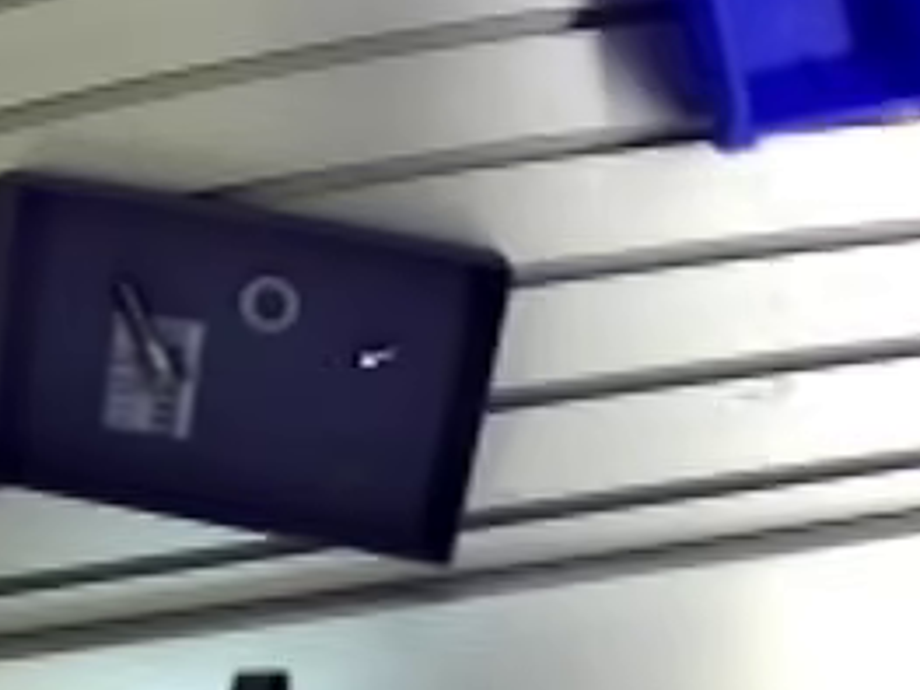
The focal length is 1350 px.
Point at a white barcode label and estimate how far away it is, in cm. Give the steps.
Location: (152, 383)
Endpoints: (147, 436), (159, 318)
Span in pixels = √((159 − 147)² + (436 − 318)²) = 119 px
Physical span ≈ 5.0 cm
Depth = focal length × physical span / span in pixels = 1350 × 5.0 / 119 = 56.7 cm
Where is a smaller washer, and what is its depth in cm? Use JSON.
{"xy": [267, 299], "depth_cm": 53.1}
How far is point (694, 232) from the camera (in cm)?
52.0
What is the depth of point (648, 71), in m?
0.50
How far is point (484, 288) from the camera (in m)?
0.52
